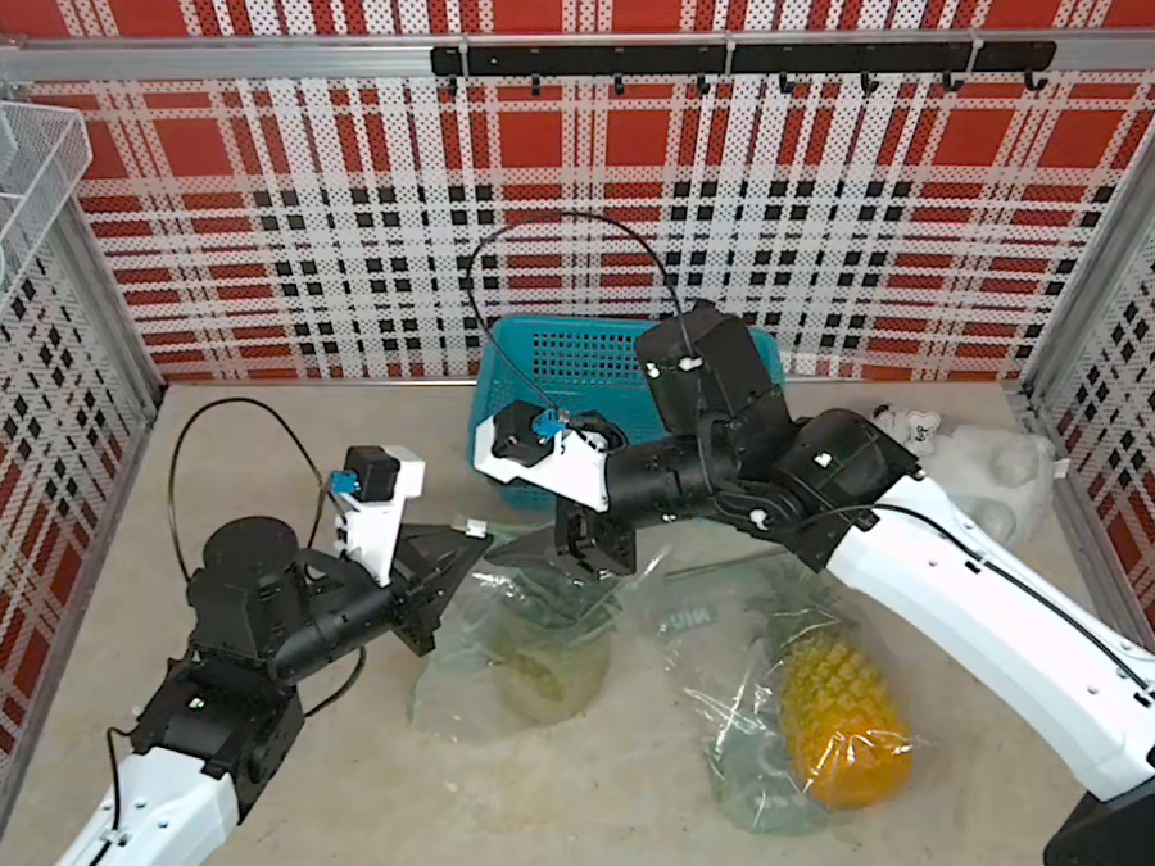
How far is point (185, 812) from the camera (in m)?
0.52
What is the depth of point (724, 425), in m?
0.54
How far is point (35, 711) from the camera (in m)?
0.99
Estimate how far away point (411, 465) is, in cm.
64.6
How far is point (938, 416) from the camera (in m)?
1.05
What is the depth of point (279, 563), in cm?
56.8
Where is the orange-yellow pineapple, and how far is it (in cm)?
(850, 721), 82.6 cm
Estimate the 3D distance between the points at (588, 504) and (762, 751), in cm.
43.8
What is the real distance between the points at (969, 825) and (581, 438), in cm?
58.9
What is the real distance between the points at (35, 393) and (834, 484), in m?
0.89
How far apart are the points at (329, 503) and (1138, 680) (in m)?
0.47
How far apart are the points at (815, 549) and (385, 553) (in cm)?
28.7
